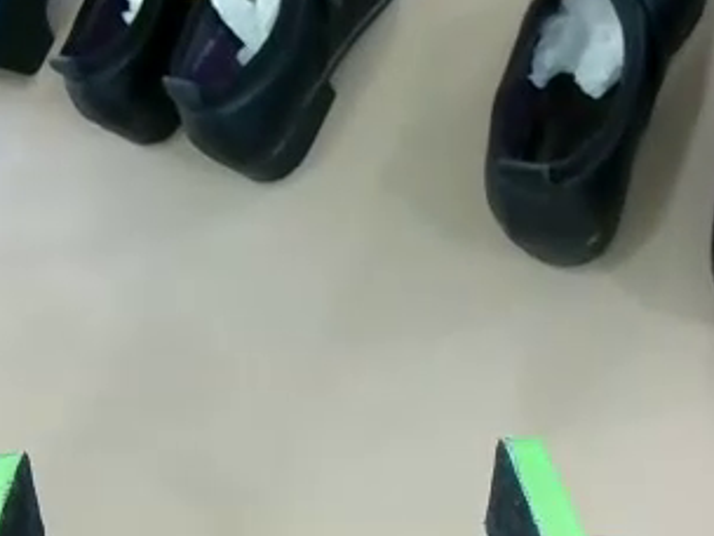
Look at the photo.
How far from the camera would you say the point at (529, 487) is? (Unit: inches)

5.3 inches

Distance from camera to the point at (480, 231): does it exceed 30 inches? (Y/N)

N

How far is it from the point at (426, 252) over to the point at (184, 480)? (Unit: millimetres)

199 millimetres

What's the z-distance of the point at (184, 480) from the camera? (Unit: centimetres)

50.0 centimetres

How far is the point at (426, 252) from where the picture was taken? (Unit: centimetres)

48.7 centimetres

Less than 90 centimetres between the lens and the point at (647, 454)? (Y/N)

Y

